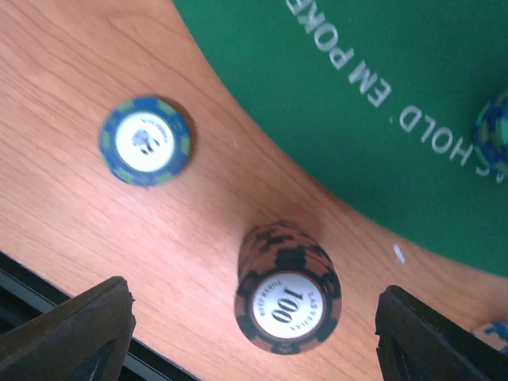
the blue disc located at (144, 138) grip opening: 4.0 cm.
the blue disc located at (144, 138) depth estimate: 14.0 cm.
